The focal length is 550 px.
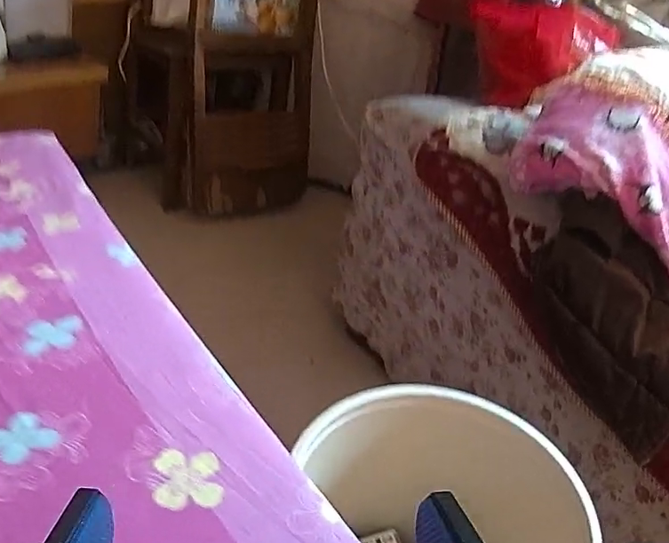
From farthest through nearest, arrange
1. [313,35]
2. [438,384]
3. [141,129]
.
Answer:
1. [141,129]
2. [313,35]
3. [438,384]

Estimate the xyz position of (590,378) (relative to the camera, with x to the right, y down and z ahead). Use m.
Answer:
(0.307, 0.114, 0.592)

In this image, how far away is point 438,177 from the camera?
774mm

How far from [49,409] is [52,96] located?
124.8cm

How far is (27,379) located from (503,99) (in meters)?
0.94

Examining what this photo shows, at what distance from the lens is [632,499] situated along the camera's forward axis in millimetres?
588

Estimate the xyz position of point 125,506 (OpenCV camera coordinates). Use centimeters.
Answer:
(-10.0, 11.1, 23.1)

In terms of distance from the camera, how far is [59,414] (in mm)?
270

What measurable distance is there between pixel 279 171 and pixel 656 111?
3.592 feet

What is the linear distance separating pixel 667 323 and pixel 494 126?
378 mm

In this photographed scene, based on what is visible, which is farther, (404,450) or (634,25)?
(634,25)

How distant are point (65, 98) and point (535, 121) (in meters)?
1.15

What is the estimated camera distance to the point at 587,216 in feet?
1.97

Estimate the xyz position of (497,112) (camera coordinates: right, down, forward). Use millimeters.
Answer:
(265, -262, 832)

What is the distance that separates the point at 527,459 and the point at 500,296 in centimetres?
32.7

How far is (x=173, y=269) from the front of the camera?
1246 millimetres

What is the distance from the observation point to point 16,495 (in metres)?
0.22

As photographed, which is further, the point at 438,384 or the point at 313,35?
the point at 313,35

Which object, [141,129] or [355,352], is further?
[141,129]

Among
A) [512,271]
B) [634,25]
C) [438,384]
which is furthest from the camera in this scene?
[634,25]

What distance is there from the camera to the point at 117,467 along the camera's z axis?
25.0cm

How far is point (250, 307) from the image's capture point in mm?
1173

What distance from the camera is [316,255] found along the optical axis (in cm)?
142.4
